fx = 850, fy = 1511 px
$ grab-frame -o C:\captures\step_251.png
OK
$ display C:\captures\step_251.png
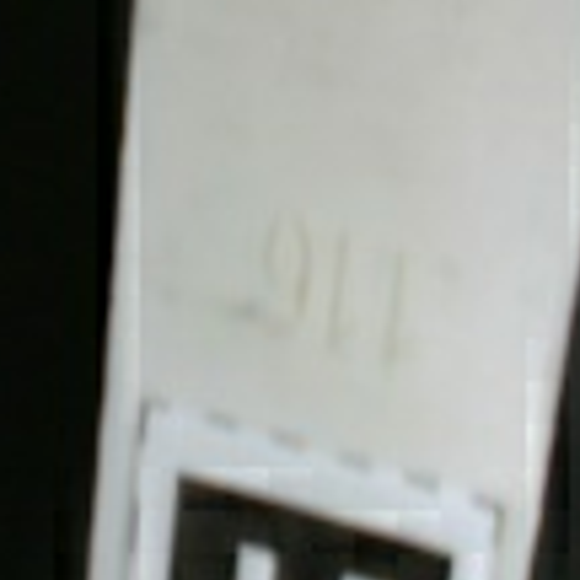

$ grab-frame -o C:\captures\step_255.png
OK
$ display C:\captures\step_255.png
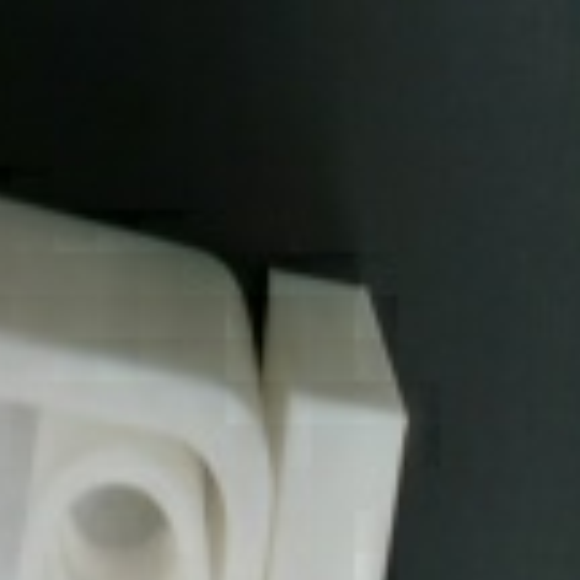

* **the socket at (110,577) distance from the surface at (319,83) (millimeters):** 68
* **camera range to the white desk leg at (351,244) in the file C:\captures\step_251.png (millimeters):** 56
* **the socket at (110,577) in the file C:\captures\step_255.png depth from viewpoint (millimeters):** 165
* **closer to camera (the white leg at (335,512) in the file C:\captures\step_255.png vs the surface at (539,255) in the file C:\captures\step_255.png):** white leg at (335,512) in the file C:\captures\step_255.png
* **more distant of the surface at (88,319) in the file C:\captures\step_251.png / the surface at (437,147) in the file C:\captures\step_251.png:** surface at (88,319) in the file C:\captures\step_251.png
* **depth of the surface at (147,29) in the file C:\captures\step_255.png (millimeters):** 153
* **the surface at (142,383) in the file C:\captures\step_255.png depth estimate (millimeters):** 138
